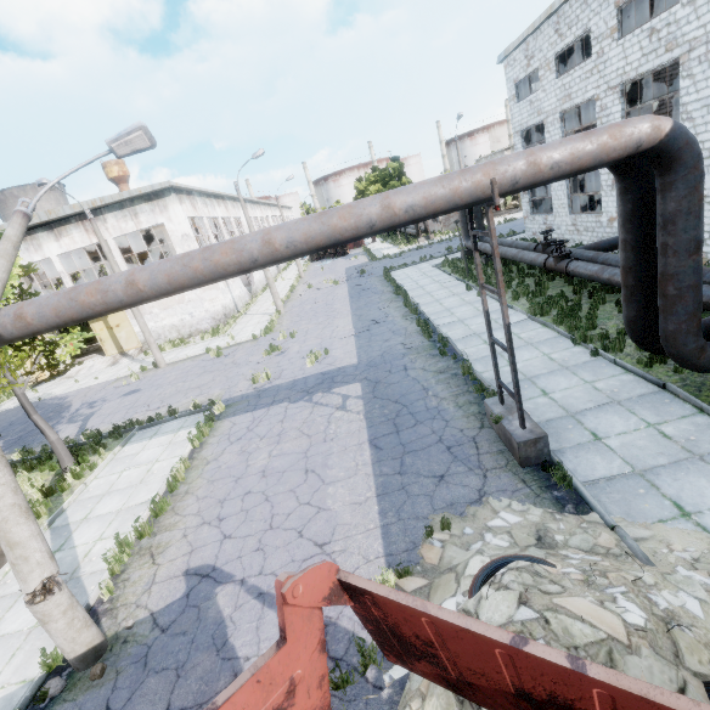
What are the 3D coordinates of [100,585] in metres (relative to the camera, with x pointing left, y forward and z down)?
(4.85, 7.49, 4.38)

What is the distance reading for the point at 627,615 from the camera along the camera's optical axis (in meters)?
3.84

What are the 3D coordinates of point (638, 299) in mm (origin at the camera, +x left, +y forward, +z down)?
(-5478, 7471, -1074)

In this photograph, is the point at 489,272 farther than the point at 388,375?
Yes

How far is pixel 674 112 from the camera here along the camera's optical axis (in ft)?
80.6

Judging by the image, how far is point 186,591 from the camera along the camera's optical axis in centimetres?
692

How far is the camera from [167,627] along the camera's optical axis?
6.34m

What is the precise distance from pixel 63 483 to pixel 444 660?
1292 centimetres

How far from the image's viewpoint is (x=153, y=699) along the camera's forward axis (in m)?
5.35

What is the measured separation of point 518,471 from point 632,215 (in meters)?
5.08

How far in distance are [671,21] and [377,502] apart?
58.3ft

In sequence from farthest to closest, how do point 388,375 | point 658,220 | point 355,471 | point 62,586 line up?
point 388,375 → point 355,471 → point 658,220 → point 62,586

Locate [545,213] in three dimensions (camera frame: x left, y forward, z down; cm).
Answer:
(-1182, 2398, -881)

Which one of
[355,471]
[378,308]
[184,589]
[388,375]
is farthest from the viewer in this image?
[378,308]

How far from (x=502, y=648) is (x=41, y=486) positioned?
13.8 metres

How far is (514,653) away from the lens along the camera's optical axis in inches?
87.9

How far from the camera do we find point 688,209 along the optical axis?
19.6 ft

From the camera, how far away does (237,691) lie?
2259 millimetres

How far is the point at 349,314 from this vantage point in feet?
72.3

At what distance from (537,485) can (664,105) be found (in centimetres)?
3010

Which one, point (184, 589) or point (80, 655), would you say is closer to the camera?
point (80, 655)

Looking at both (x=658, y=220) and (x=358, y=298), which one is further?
(x=358, y=298)

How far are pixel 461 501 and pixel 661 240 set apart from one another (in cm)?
556
